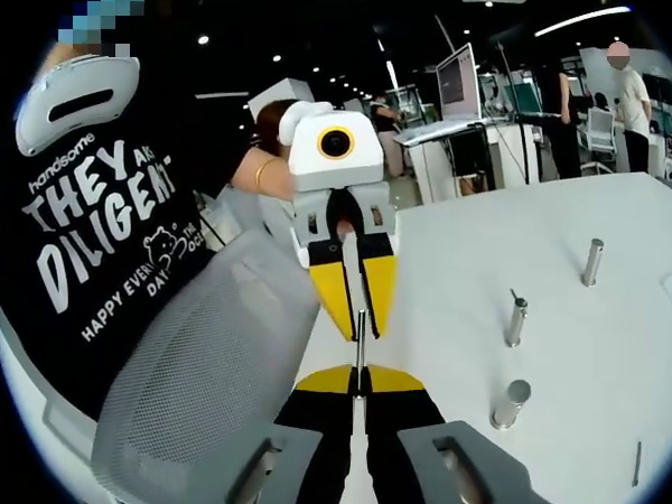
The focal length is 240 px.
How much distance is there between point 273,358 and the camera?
12.17 inches

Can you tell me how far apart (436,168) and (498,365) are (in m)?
1.755

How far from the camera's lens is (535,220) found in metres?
0.337

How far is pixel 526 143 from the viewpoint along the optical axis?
1.342m

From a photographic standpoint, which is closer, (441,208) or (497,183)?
(441,208)

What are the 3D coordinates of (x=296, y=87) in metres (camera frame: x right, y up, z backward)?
(-0.807, 3.194, -3.777)

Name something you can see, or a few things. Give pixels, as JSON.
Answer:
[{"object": "held cotter pin", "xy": [361, 343]}]

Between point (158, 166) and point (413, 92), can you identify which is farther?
point (413, 92)

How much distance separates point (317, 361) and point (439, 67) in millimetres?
1026

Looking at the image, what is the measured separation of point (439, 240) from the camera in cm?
41.1

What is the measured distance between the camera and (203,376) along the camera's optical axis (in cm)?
22.1

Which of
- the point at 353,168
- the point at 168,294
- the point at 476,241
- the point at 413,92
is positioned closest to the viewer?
the point at 353,168

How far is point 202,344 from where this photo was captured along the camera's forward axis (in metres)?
0.241

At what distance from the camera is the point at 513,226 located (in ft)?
1.154

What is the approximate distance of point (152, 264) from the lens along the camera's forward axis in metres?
0.217

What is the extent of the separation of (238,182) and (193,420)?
35.8cm

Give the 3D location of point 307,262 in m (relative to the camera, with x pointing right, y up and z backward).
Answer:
(-0.019, -0.007, -0.157)

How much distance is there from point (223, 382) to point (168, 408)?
0.276 ft
